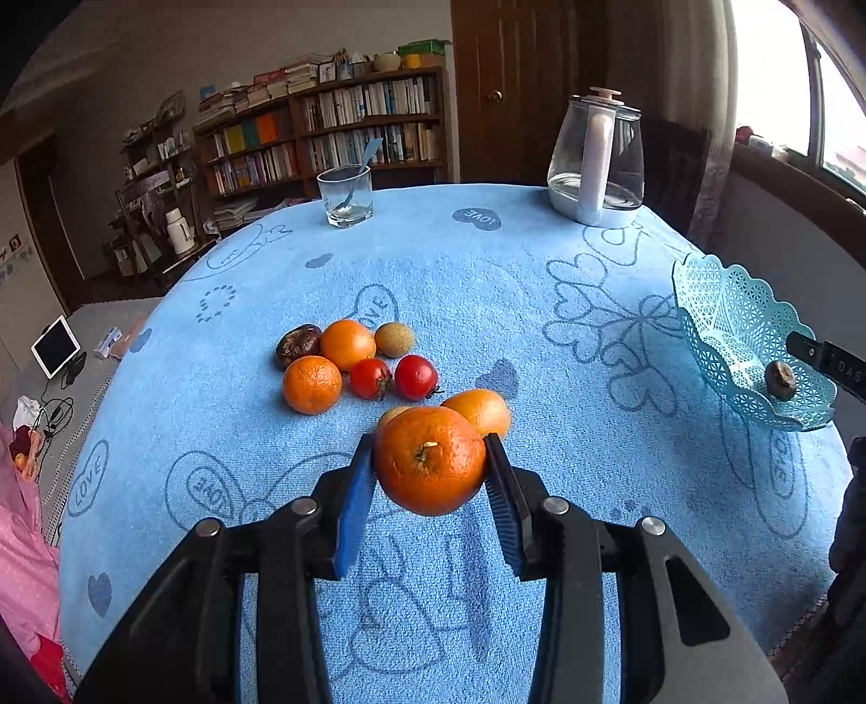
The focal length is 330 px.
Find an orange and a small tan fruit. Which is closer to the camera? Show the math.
Orange: at (428, 453), depth ~ 9.8 cm
Small tan fruit: at (395, 338), depth ~ 23.9 cm
Depths: 9.8 < 23.9
Closer: orange
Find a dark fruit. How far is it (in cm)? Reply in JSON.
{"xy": [299, 343], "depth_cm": 23.4}
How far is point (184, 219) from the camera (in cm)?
133.3
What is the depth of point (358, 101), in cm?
133.6
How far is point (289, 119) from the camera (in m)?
1.418
